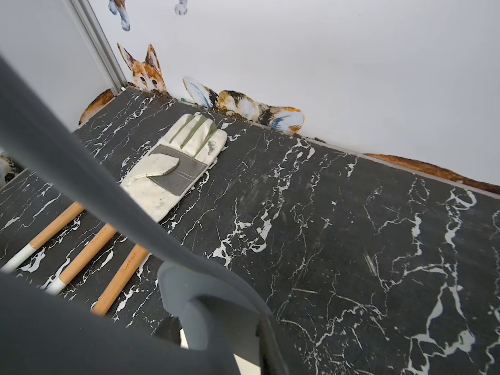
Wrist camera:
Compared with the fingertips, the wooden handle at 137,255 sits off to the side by 0.11 m left.
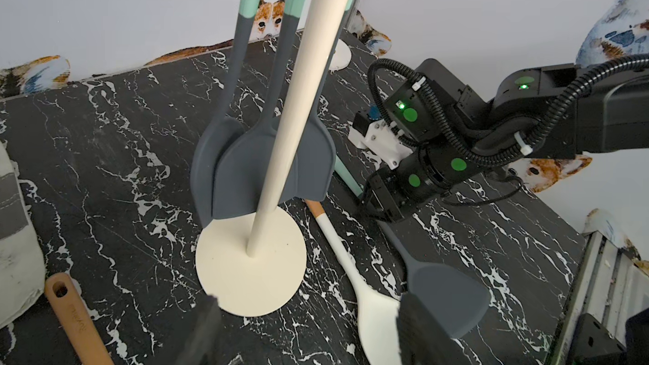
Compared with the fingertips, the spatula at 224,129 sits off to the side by 0.08 m left.
